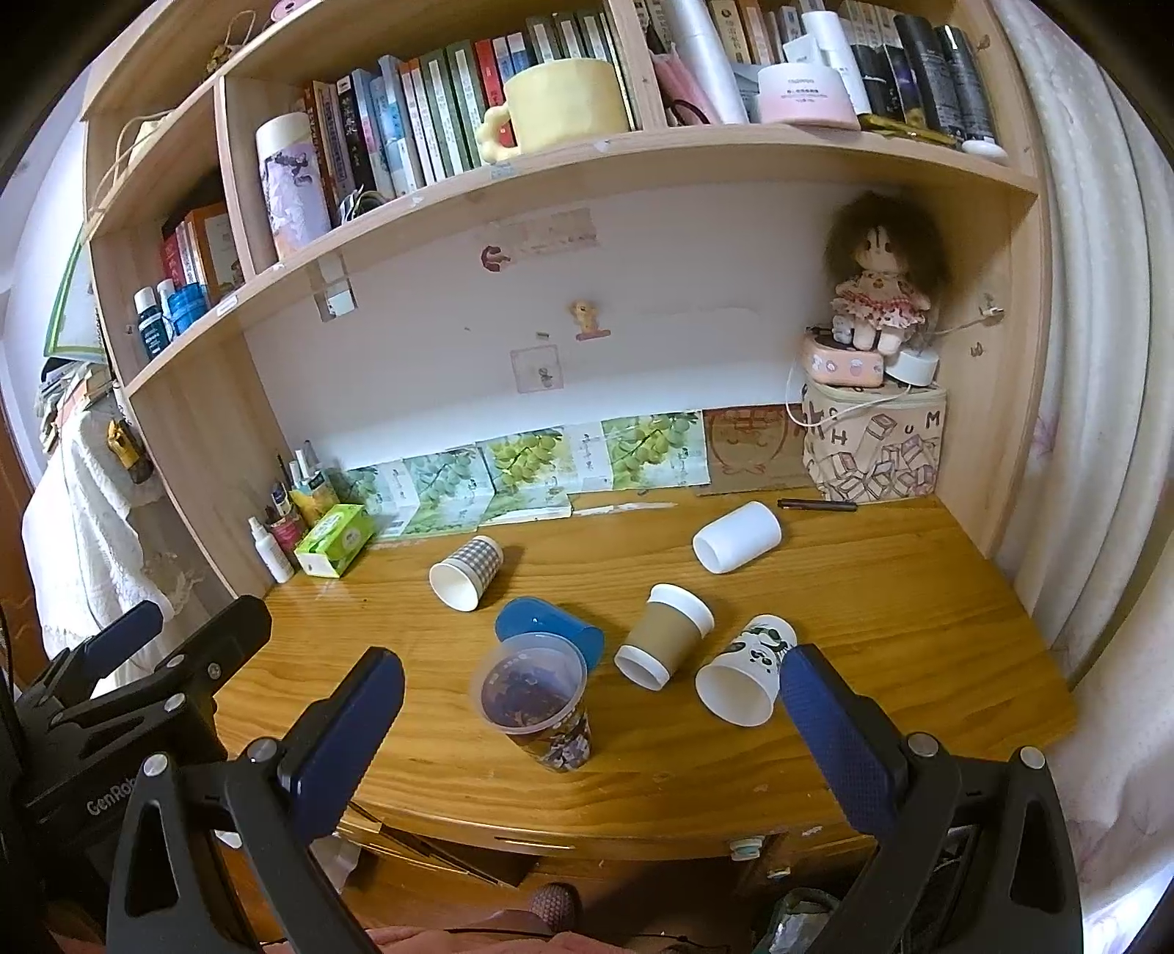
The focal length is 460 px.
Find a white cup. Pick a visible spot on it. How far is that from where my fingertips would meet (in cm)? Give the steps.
Where the fingertips would meet: pixel (597, 642), depth ≈ 12.9 cm
White cup: pixel (736, 546), depth ≈ 48.8 cm
Forward = object depth - fingertip depth = 48.8 - 12.9 = 35.9 cm
Right of the fingertips ≈ 15.8 cm
Down from the fingertips ≈ -0.4 cm
Distance = √(forward² + right² + down²) = √(35.9² + 15.8² + (-0.4)²) = 39.2 cm
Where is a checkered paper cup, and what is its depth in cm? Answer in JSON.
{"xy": [467, 572], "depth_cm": 51.8}
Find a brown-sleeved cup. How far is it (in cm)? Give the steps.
Pixel: (663, 635)
Edge pixels: (625, 676), (694, 594)
Span in pixels = √((694 - 625)² + (676 - 594)²) = 107 px
Actual span ≈ 9.9 cm
Depth = focal length × actual span / span in pixels = 460 × 9.9 / 107 = 42.6 cm
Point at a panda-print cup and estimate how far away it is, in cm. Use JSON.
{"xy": [744, 678], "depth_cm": 33.0}
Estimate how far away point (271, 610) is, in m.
0.627
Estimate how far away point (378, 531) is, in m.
0.757
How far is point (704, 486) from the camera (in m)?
0.672
